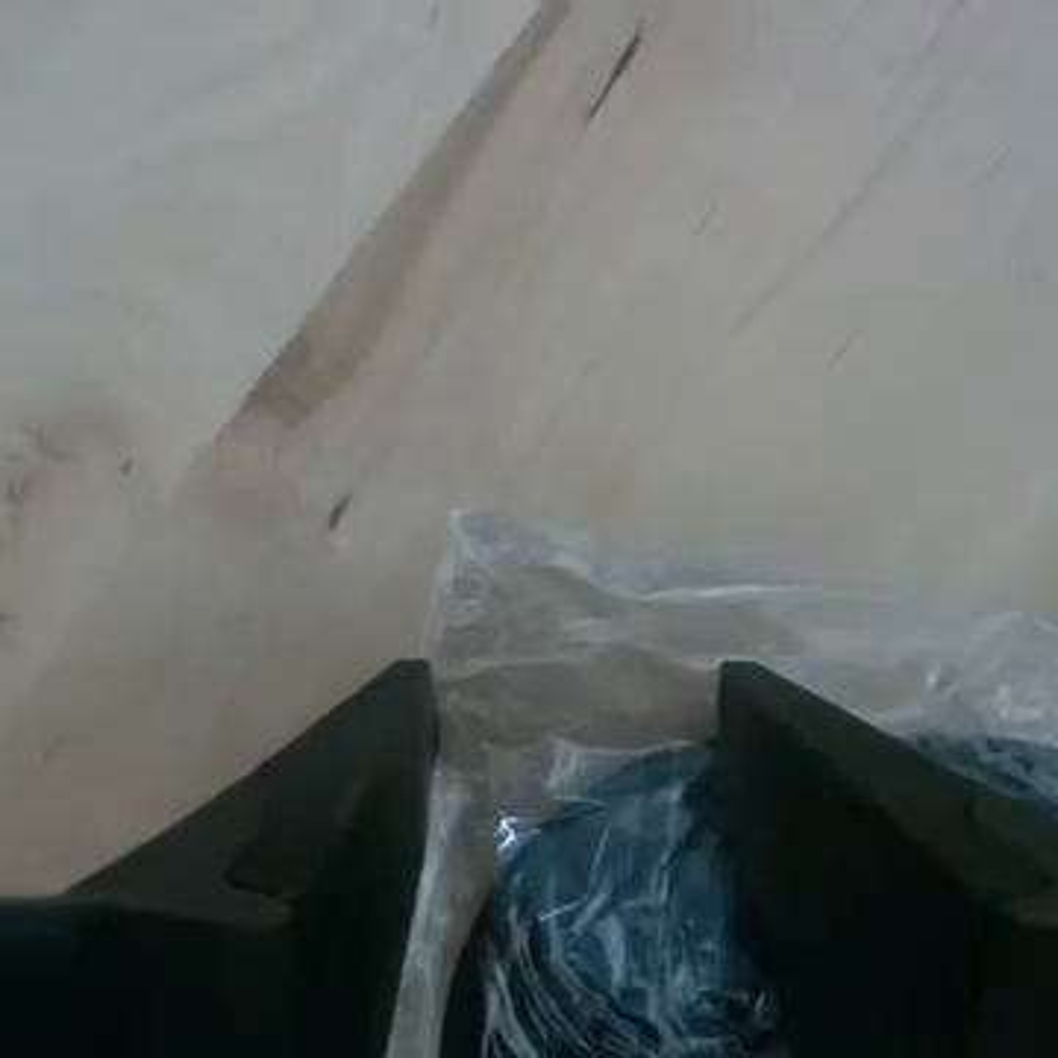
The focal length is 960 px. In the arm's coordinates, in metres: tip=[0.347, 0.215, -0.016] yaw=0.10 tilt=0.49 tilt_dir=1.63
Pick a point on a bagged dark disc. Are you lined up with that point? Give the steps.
Bagged dark disc: pixel (627, 915)
Spot straight below the gripper: (587, 703)
Offset right in the picture ~ 0.003 m
Offset up in the picture ~ -0.021 m
Picture right, in the arm's axes = (cos(yaw), sin(yaw)) = (cos(0.10), sin(0.10)) = (0.995, 0.100)
Picture up, in the arm's axes = (-sin(yaw), cos(yaw)) = (-0.100, 0.995)
Move = offset right * picture right + offset up * picture up = 0.003 * (0.995, 0.100) + (-0.021) * (-0.100, 0.995) = (0.005, -0.021) m
Target = tip + move = (0.347, 0.215) + (0.005, -0.021) = (0.352, 0.194) m
Distance to move = sqrt(0.005**2 + (-0.021)**2) = 0.022 m
Lined up (within 0.02 m)? 0.022 >= 0.02, so no
